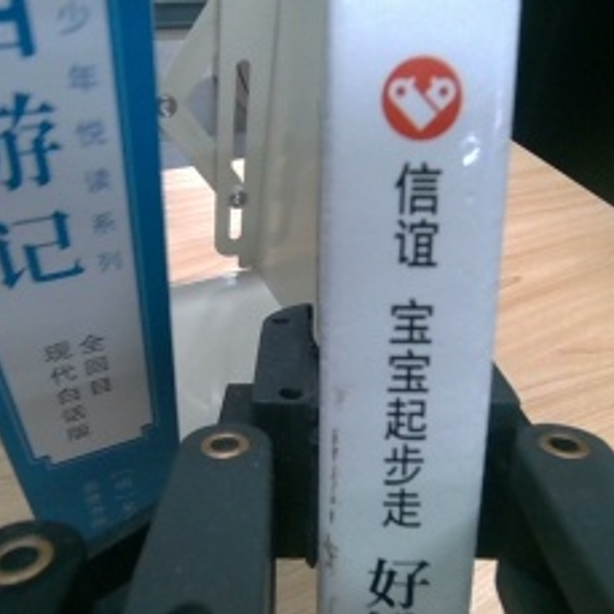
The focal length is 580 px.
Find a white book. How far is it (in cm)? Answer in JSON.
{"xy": [422, 54], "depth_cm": 5.9}
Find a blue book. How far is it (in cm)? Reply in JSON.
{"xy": [4, 87], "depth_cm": 5.8}
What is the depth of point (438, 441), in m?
0.069
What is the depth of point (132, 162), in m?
0.069
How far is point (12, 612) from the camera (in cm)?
5.2
